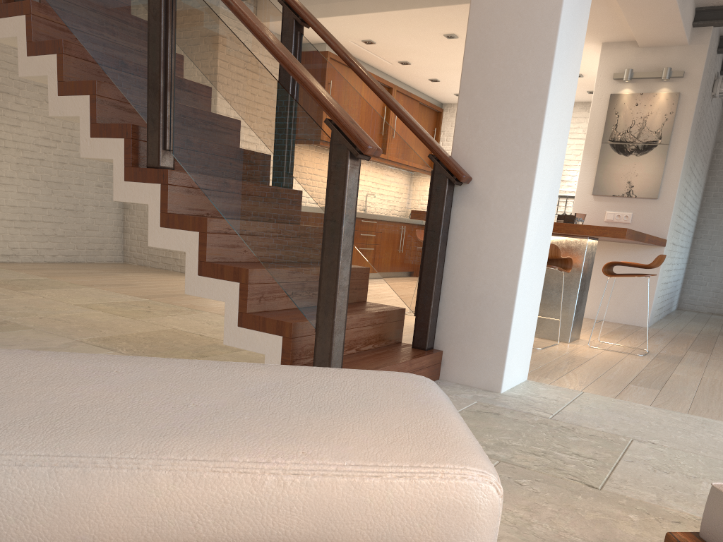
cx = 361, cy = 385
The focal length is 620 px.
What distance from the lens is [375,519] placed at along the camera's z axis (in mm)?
749

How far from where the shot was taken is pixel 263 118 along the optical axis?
248 cm

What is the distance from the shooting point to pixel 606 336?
556 centimetres

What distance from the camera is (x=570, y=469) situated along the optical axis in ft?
7.15

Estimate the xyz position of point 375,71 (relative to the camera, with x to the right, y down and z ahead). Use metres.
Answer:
(0.20, -4.24, 8.31)

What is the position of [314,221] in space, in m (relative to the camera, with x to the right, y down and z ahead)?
(-0.19, -0.65, 2.44)

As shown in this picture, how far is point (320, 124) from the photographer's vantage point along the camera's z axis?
3379mm

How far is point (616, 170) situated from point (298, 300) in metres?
5.24

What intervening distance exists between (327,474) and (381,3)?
6.62m

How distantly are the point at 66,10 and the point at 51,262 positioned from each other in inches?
182

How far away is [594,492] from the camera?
200 cm

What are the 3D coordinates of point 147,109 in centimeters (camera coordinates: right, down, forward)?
(-96, -124, 276)

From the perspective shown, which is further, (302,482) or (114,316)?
(114,316)

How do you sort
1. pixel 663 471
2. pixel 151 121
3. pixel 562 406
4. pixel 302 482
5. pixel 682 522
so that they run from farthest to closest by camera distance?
pixel 562 406, pixel 151 121, pixel 663 471, pixel 682 522, pixel 302 482

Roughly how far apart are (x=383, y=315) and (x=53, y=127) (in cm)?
560

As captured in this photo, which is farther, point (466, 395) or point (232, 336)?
point (466, 395)

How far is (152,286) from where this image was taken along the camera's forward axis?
5.92 meters

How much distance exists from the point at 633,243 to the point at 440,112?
5416mm

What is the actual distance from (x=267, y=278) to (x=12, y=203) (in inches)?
208

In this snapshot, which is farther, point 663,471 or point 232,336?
point 232,336

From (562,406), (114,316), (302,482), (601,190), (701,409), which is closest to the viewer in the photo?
(302,482)

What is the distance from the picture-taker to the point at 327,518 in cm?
74

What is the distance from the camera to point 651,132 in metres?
6.23
